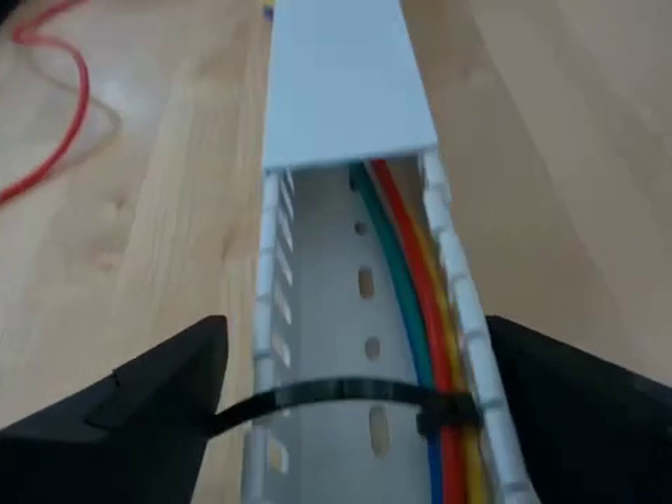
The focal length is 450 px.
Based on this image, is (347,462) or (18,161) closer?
(347,462)

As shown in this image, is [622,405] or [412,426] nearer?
[622,405]

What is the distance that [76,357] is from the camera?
0.518 feet

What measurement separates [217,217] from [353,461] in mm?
112

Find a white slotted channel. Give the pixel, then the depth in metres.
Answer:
[329, 352], 0.145 metres

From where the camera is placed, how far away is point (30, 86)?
0.284 metres

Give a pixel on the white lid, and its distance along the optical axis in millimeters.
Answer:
(346, 70), 161 millimeters

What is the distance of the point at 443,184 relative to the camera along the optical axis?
126mm

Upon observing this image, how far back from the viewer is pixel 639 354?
0.134m

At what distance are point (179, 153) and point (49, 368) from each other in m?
0.114

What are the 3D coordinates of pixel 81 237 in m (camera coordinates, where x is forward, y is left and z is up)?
(0.194, 0.112, 0.006)

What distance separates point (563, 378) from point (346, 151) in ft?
0.281

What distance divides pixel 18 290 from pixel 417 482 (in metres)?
0.170

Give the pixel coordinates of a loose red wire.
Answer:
(83, 95)

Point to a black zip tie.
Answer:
[333, 389]

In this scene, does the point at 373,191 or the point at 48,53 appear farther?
the point at 48,53

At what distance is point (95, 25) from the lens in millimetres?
326

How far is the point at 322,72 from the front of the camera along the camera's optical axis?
0.163 m

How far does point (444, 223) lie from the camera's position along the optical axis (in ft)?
0.392

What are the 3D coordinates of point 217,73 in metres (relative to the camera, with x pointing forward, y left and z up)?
(0.260, 0.069, 0.103)

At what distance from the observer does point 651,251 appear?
15.4cm
